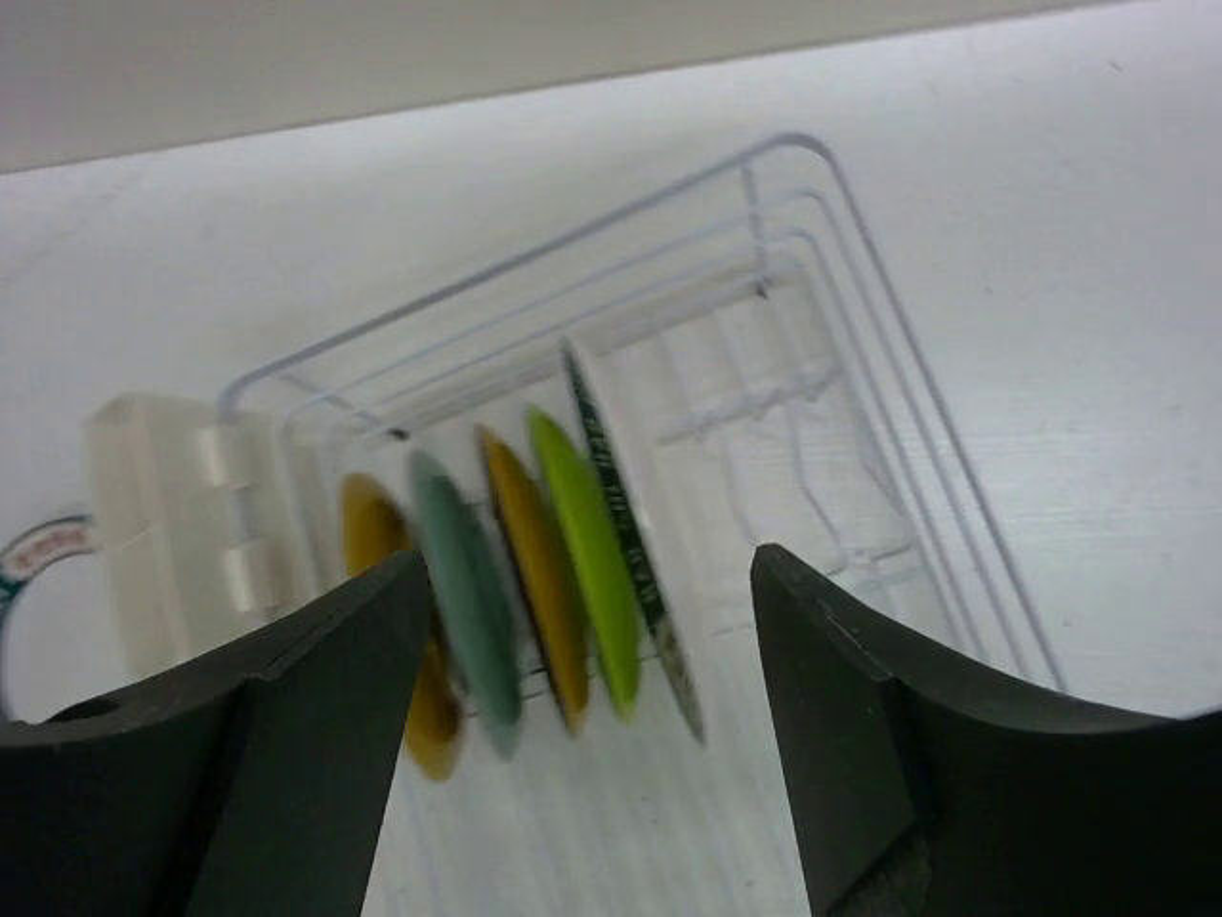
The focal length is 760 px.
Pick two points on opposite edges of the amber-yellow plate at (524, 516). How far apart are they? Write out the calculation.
Actual size ≈ 11.8 cm
Edges: (501, 440), (586, 703)
Size in the image = sqrt((586 - 501)^2 + (703 - 440)^2) = 276 px
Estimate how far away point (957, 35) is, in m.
0.409
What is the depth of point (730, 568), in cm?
40.2
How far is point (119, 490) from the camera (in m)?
0.338
